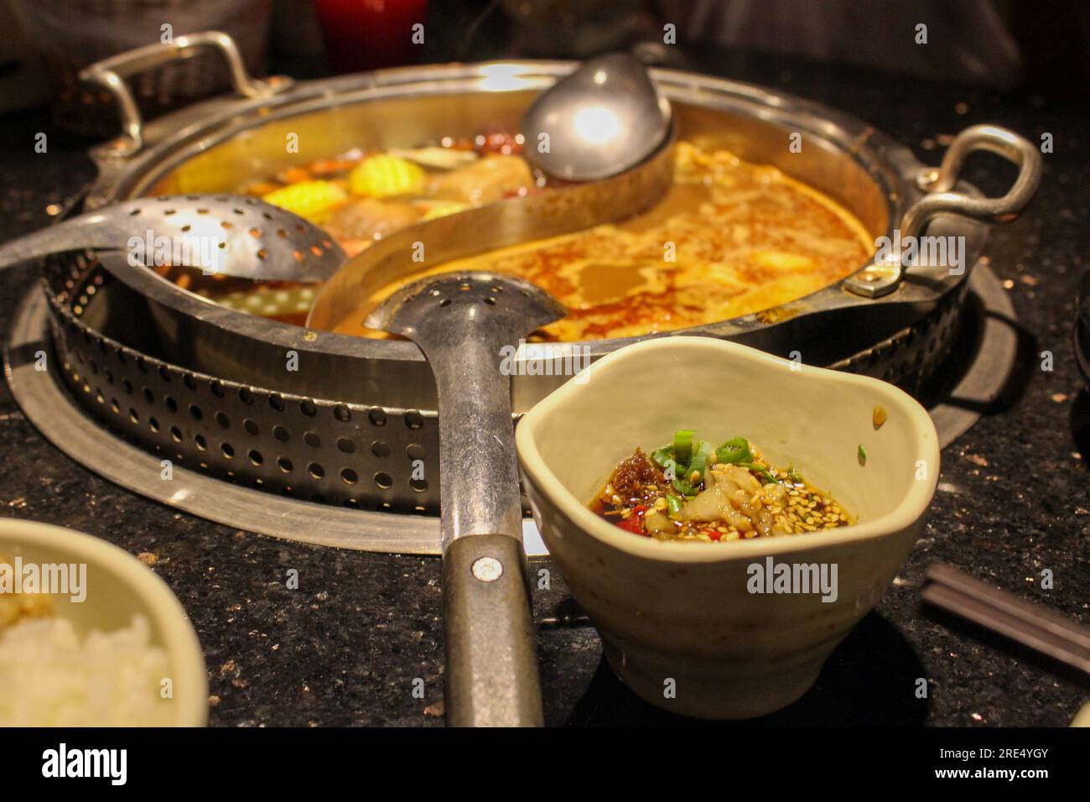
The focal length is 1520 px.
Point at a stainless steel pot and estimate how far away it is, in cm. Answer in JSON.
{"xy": [391, 377], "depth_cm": 53.8}
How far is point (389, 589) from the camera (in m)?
0.518
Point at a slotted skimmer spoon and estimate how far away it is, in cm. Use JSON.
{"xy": [478, 486], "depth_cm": 46.8}
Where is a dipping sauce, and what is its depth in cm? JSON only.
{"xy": [712, 494], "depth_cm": 46.0}
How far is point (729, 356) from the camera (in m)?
0.482
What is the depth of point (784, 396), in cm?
48.4
